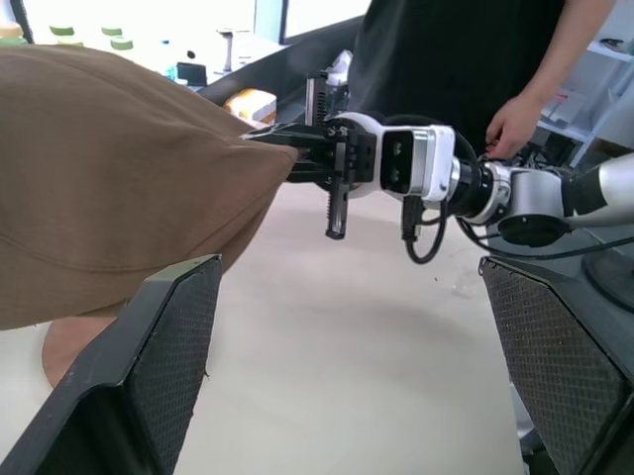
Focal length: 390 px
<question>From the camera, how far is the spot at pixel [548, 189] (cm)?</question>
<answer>About 38.3 centimetres from the camera.</answer>
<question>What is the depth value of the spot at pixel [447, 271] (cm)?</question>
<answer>50.9 centimetres from the camera.</answer>
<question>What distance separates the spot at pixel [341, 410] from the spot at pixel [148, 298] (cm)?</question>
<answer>Close to 31.8 centimetres.</answer>
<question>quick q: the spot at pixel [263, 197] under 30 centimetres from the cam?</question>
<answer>Yes.</answer>
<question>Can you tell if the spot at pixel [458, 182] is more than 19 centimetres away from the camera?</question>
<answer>Yes.</answer>
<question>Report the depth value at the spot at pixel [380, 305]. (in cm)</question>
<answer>About 44.8 centimetres from the camera.</answer>
